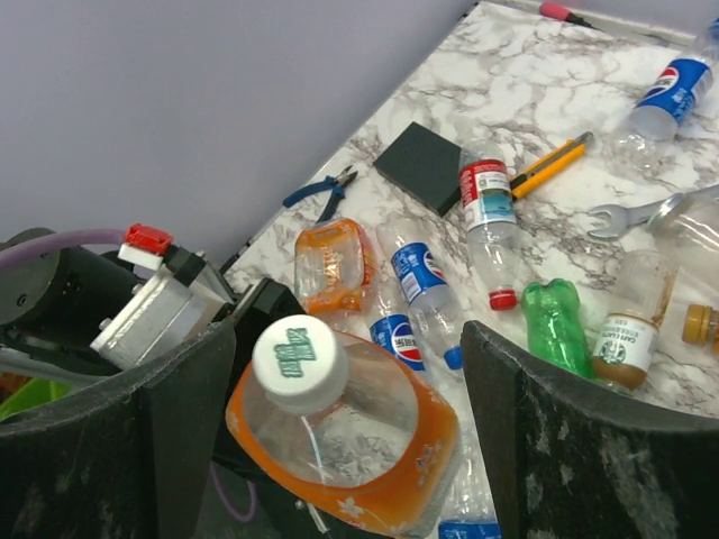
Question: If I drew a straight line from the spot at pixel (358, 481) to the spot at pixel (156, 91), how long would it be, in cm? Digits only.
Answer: 64.0

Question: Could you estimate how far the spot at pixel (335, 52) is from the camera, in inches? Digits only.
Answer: 29.5

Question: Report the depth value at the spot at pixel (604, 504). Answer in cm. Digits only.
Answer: 6.3

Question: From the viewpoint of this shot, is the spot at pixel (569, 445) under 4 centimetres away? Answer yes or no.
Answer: No.

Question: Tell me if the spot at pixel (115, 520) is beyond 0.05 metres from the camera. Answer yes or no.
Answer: Yes.

